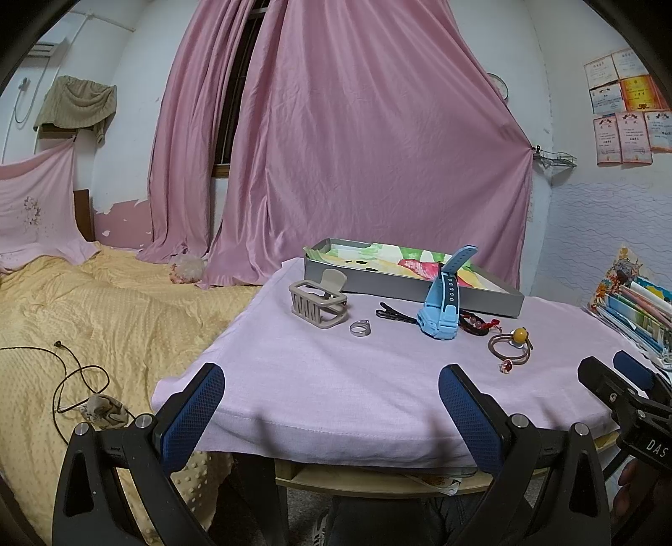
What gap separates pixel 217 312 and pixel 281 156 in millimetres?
730

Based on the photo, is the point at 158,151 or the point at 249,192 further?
the point at 158,151

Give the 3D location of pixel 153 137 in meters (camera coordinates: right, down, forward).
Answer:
(-1.212, -1.049, 1.198)

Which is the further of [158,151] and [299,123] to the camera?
[158,151]

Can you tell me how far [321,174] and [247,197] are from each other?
13.73 inches

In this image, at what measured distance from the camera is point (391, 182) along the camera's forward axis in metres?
1.10

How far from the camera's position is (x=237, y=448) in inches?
5.78

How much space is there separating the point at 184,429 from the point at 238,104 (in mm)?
1577

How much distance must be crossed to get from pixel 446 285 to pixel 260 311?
0.20m

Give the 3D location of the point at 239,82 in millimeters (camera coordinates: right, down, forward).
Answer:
(-530, -1198, 1040)

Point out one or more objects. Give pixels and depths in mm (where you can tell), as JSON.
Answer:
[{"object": "black hair clip", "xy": [395, 315], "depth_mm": 290}, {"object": "silver ring", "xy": [360, 328]}, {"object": "grey tray", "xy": [416, 290], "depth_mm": 334}, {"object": "upright blue watch", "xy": [442, 300]}, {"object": "yellow bead", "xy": [520, 335], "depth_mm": 241}, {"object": "small red ring", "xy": [506, 366]}]

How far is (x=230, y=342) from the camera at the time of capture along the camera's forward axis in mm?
202

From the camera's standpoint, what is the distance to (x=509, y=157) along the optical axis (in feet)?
3.23

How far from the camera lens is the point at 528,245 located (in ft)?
3.92

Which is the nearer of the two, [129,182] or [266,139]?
[266,139]

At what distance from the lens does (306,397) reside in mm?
159

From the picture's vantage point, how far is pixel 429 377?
0.630 feet

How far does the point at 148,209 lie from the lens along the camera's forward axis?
4.589ft
